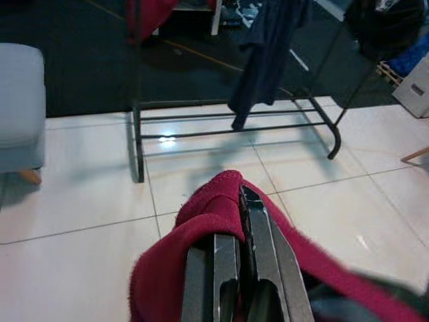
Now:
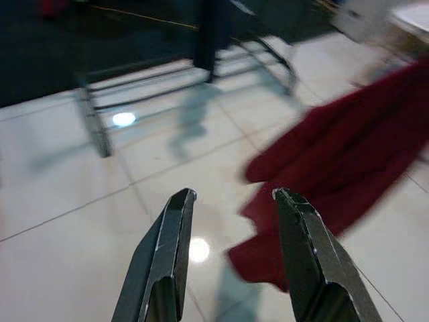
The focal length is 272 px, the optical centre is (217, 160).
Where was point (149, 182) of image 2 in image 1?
[171, 218]
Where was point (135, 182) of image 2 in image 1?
[158, 214]
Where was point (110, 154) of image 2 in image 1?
[142, 181]
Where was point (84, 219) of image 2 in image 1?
[101, 239]
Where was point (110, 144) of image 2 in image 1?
[144, 171]
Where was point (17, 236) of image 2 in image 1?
[39, 239]
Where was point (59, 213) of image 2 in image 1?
[81, 227]
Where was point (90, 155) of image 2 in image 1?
[124, 178]
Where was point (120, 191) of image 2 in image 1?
[141, 219]
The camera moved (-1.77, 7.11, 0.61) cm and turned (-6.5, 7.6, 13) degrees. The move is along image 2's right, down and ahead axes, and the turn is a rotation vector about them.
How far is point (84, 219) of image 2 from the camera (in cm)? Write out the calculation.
Match in image 1: (101, 239)
Lens distortion: small
Without the rotation = (101, 239) rotated by (6.5, -7.6, -13) degrees = (79, 239)
Parallax in y = 239 − 219 = 20 px
Pixels from centre = 239 − 160 = 79 px
Depth = (focal length × move down − pixels from centre × move ahead) ÷ parallax = (272 × 7.11 − 79 × 0.61) ÷ 20 = (1933.92 − 48.19) ÷ 20 = 1885.73 ÷ 20 = 94.3 cm
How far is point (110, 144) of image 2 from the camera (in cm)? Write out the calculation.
Match in image 1: (144, 171)
Lens distortion: small
Without the rotation = (144, 171) rotated by (6.5, -7.6, -13) degrees = (105, 161)
Parallax in y = 161 − 144 = 17 px
Pixels from centre = 161 − 160 = 1 px
Depth = (focal length × move down − pixels from centre × move ahead) ÷ parallax = (272 × 7.11 − 1 × 0.61) ÷ 17 = (1933.92 − 0.61) ÷ 17 = 1933.31 ÷ 17 = 113.7 cm
